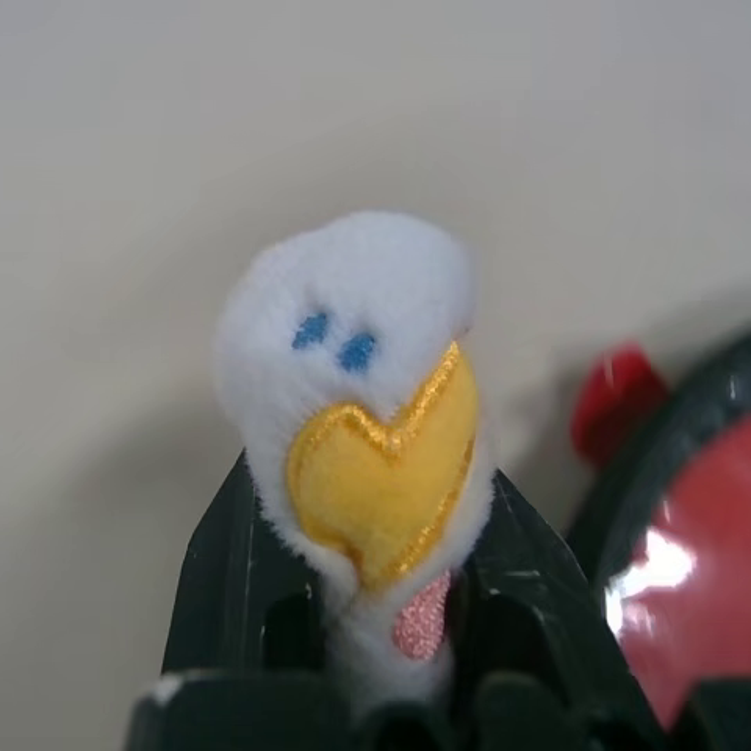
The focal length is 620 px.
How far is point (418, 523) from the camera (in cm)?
6.2
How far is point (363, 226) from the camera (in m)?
0.075
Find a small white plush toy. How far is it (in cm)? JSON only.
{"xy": [348, 390], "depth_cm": 6.3}
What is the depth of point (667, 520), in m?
0.118
